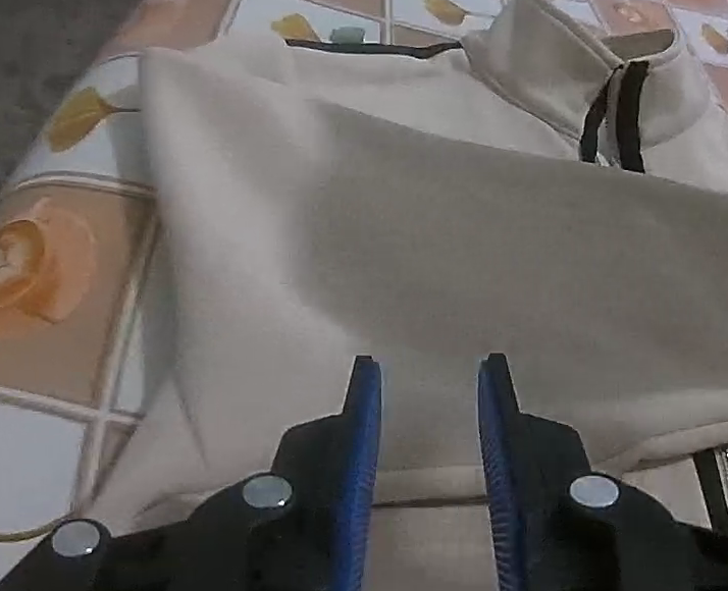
Q: quick check: pixel 495,133 or pixel 457,542 closer to cam?
A: Pixel 457,542
Q: Is pixel 485,140 nearer than 10 cm to the camera or not?
A: No
Q: Estimate the distance from the camera to pixel 414,501. Measure in centimeters.
A: 19.3 cm
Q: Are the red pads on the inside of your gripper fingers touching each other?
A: No, the pads are blue, and they're apart.
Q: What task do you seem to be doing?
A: I seem to be folding a piece of clothing.
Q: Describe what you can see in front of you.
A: A cream garment with a stand-up collar and dark trim lies spread out, with one sleeve laid across its body. Beneath it is a cover patterned with squares and flowers in orange, white and yellow. My two black gripper fingers with blue inner pads are open above the garment's near edge.
Q: Which one is closer to the lens, pixel 330,9 or the cream zip jacket located at 527,227, in this image?
A: The cream zip jacket located at 527,227
